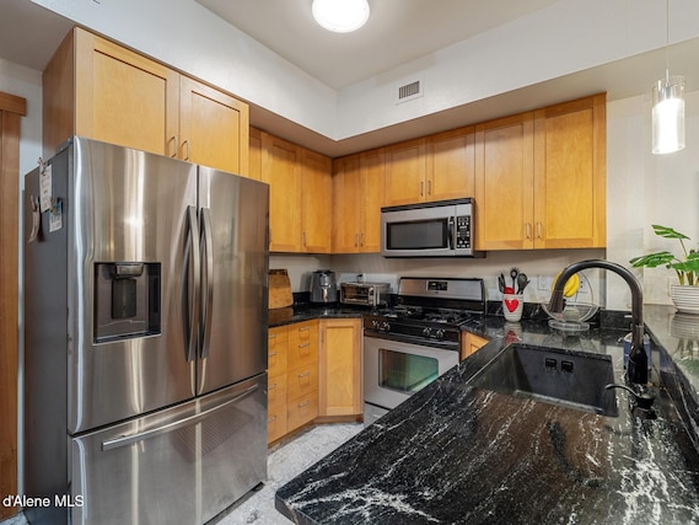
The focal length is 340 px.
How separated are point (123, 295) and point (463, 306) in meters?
2.30

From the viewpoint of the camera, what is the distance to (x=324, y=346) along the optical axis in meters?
2.74

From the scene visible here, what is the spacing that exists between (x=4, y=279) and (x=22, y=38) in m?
1.15

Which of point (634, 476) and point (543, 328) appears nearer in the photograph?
point (634, 476)

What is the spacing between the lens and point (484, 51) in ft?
6.83

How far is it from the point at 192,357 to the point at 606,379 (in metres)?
1.79

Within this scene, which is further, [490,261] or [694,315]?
[490,261]

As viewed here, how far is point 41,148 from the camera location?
1.84m

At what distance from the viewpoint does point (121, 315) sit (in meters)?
1.43

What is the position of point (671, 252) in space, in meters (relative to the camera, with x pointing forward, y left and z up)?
(2.03, -1.90, 0.06)

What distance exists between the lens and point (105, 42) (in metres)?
1.56

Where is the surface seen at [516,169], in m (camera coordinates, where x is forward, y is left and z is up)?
(2.32, -1.13, 0.63)

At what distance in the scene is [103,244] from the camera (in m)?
1.34

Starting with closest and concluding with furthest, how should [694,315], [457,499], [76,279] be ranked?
[457,499] → [76,279] → [694,315]

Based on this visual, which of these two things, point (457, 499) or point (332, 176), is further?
point (332, 176)

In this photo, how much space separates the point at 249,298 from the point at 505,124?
2035 mm

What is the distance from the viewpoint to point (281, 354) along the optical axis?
96.6 inches

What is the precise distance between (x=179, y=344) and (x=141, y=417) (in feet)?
1.04

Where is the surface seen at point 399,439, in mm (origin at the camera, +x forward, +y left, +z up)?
(761, -112, -391)

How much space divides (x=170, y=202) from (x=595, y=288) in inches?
101

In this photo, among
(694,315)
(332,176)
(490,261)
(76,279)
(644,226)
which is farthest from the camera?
(332,176)

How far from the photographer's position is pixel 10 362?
5.77 feet

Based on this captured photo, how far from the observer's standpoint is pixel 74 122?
1469 millimetres
